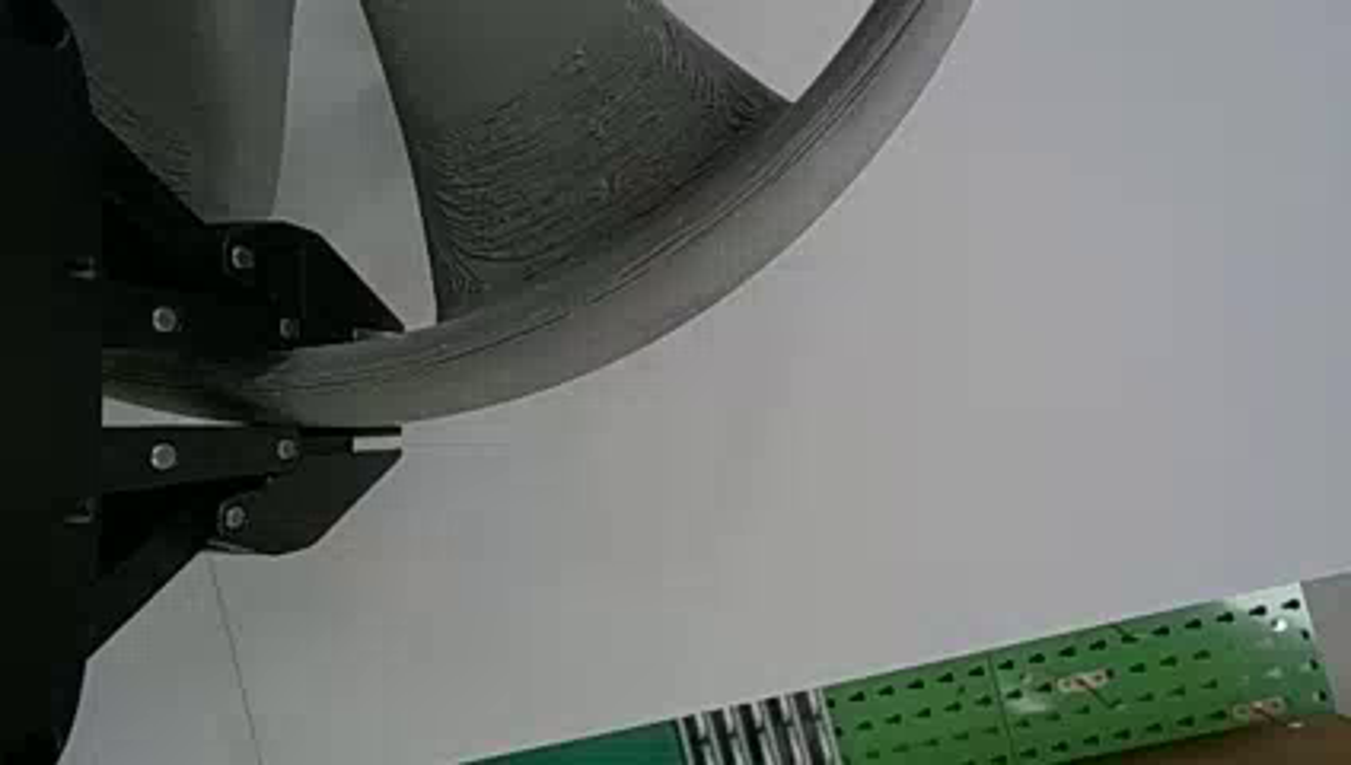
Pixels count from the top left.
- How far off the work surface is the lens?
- It's 287 millimeters up.
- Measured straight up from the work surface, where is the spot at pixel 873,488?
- It's 0 millimeters up.
